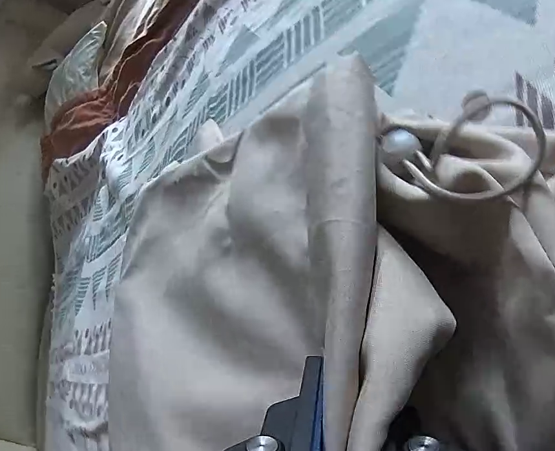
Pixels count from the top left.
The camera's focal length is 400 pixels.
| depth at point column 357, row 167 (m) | 0.121 |
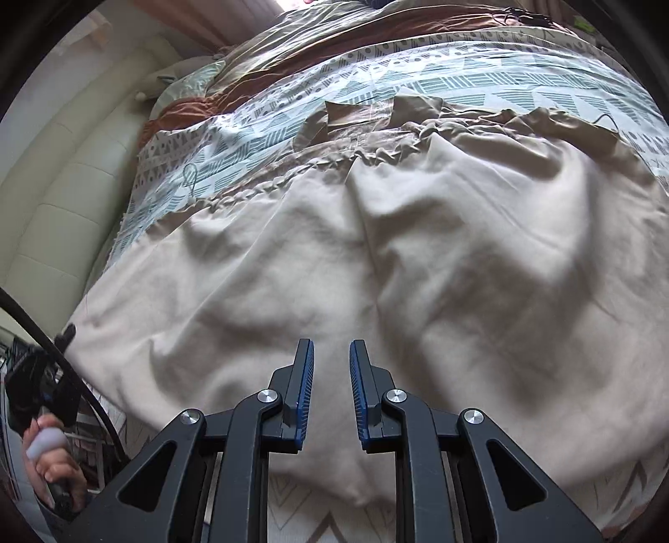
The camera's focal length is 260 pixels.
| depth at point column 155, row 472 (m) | 0.045 |
